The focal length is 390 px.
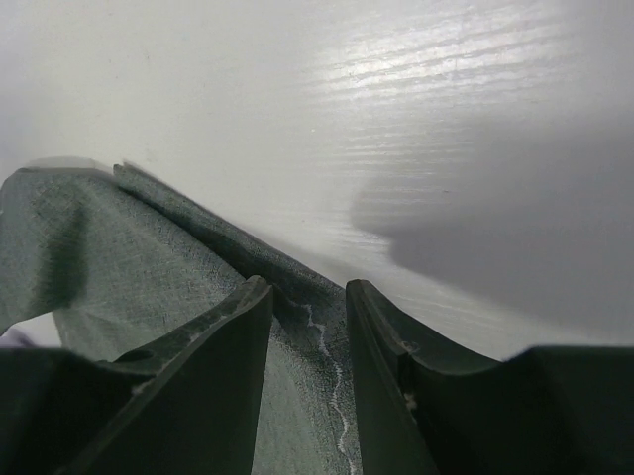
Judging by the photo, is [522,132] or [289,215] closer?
[522,132]

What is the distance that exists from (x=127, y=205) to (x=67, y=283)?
0.114 m

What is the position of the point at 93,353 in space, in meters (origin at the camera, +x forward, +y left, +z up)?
(0.358, 0.206, -0.111)

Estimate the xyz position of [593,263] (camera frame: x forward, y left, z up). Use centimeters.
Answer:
(11.9, -8.6, -0.9)

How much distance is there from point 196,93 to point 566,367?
18.0cm

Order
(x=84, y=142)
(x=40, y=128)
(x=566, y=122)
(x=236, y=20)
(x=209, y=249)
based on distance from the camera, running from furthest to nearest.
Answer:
1. (x=40, y=128)
2. (x=84, y=142)
3. (x=209, y=249)
4. (x=236, y=20)
5. (x=566, y=122)

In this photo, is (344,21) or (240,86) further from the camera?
(240,86)

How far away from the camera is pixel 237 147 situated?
178mm

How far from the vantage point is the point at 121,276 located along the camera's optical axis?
263 millimetres

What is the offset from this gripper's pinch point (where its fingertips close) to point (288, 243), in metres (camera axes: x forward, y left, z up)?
(0.036, 0.010, 0.014)

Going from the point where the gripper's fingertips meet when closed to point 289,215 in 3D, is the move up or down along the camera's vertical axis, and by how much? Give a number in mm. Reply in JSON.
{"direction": "up", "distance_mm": 27}

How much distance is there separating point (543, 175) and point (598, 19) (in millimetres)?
41

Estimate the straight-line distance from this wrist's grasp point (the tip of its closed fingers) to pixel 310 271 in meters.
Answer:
0.033

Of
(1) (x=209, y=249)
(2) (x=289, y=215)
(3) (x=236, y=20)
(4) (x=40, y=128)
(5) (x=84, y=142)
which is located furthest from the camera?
(4) (x=40, y=128)

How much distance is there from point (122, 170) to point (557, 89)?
8.56 inches

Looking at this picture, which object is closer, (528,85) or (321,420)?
(528,85)

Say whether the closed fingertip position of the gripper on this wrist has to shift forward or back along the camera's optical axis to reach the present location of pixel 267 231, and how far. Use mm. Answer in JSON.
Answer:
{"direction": "forward", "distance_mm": 39}

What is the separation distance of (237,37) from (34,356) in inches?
5.94

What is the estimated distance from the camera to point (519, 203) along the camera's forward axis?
4.85 inches

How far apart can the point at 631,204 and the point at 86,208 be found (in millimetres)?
288

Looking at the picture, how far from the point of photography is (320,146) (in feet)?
0.505

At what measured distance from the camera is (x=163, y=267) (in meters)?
0.232

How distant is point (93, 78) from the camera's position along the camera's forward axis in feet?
0.703

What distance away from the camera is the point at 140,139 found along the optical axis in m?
0.213

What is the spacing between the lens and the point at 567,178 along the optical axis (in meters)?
0.114

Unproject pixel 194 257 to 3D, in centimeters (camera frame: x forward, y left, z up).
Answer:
(20.3, 6.3, -1.2)

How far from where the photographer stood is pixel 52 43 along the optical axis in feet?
0.726
